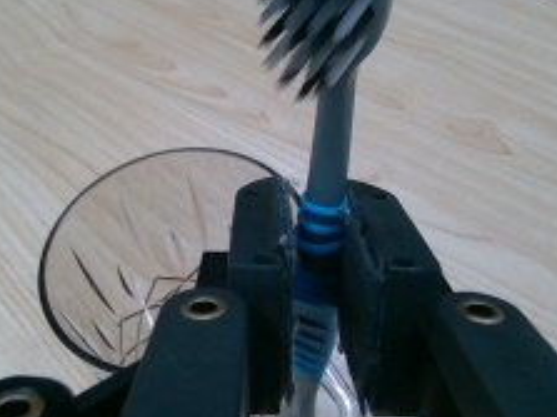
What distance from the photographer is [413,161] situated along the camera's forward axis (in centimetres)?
30.5

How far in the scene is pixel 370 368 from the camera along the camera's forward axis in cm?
8.1

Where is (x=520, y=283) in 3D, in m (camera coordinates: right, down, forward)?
(0.112, 0.035, 0.252)

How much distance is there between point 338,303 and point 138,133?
25.9cm

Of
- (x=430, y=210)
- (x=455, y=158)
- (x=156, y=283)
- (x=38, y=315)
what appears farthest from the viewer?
(x=455, y=158)

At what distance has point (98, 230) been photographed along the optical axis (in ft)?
0.58

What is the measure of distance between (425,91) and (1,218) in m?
0.26

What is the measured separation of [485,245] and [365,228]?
0.20 metres

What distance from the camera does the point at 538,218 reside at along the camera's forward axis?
275mm

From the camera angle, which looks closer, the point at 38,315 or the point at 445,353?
the point at 445,353

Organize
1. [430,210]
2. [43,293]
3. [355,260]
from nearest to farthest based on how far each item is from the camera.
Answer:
[355,260] → [43,293] → [430,210]

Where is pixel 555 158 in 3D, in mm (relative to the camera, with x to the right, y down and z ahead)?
(152, -27, 300)

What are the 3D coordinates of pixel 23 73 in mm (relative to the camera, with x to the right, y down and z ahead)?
(-181, -96, 379)

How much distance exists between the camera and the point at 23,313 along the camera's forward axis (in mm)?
256

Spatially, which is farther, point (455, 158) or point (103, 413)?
point (455, 158)

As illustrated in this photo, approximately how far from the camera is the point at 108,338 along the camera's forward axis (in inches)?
7.37

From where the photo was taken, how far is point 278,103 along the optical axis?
342 millimetres

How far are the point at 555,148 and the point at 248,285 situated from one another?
28.0cm

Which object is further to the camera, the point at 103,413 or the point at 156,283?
the point at 156,283

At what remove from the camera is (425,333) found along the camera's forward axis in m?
0.08

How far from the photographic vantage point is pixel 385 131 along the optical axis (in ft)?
1.05

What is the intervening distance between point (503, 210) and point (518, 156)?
1.66 inches
